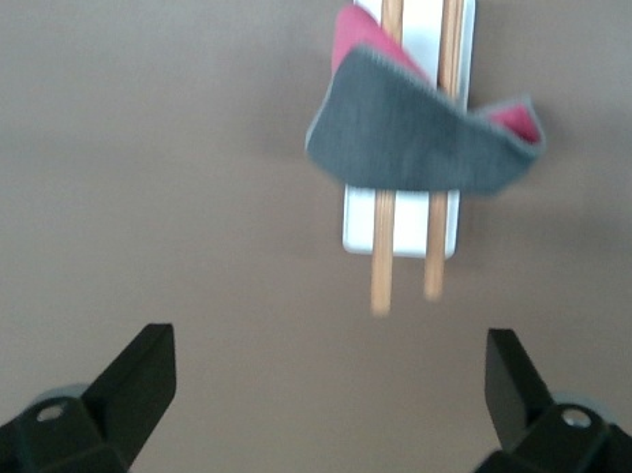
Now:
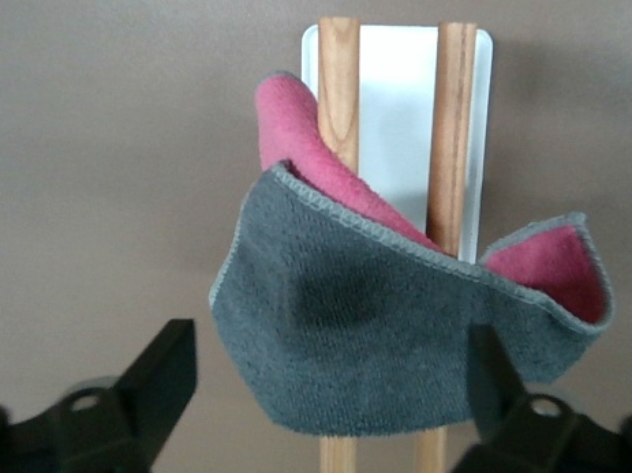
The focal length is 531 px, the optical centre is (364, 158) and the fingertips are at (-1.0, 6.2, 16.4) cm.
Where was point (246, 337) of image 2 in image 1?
[333, 149]
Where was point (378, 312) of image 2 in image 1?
[413, 126]
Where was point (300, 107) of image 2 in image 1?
[369, 17]
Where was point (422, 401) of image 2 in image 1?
[435, 176]
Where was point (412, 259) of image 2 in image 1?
[431, 99]
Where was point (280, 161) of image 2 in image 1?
[361, 39]
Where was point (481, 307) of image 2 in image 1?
[467, 135]
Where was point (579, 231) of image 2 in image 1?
[526, 105]
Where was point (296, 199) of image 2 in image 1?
[370, 60]
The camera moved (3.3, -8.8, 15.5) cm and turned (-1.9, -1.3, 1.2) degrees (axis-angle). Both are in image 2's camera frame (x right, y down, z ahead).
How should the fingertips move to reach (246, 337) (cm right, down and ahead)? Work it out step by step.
In image 1: (333, 149)
Lens distortion: small
Without the rotation = (333, 149) rotated by (1.9, 1.3, -1.2) degrees = (345, 132)
Shift in y = 132 − 337 = -205 px
Pixels from centre = 132 − 158 = -26 px
Depth = (focal length × move down − pixels from centre × move ahead) ÷ shift = (531 × (-8.8) − (-26) × 15.5) ÷ (-205) = (-4672.8 − (-403)) ÷ (-205) = -4269.8 ÷ (-205) = 20.8 cm
Right of the camera = (x − centre x) × depth ÷ focal length = (246 − 364) × 20.8 ÷ 531 = -4.6 cm
Down from the camera = (y − centre y) × depth ÷ focal length = (337 − 158) × 20.8 ÷ 531 = 7.0 cm
Offset = (right, down, depth) − fingertips = (-4.6, 7.0, 20.8) − (-1.0, 6.2, 16.4) = (-3.6, 0.8, 4.4) cm
Between the fingers? no
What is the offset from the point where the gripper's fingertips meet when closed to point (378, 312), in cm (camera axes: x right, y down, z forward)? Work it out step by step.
In image 1: (413, 126)
Lens distortion: small
Without the rotation = (413, 126) rotated by (1.9, 1.3, -1.2) degrees = (424, 107)
Shift in y = 107 − 312 = -205 px
Pixels from centre = 107 − 158 = -51 px
Depth = (focal length × move down − pixels from centre × move ahead) ÷ shift = (531 × (-8.8) − (-51) × 15.5) ÷ (-205) = (-4672.8 − (-790.5)) ÷ (-205) = -3882.3 ÷ (-205) = 18.9 cm
Right of the camera = (x − centre x) × depth ÷ focal length = (378 − 364) × 18.9 ÷ 531 = 0.5 cm
Down from the camera = (y − centre y) × depth ÷ focal length = (312 − 158) × 18.9 ÷ 531 = 5.5 cm
Offset = (right, down, depth) − fingertips = (0.5, 5.5, 18.9) − (-1.0, 6.2, 16.4) = (1.5, -0.7, 2.5) cm
Between the fingers? no
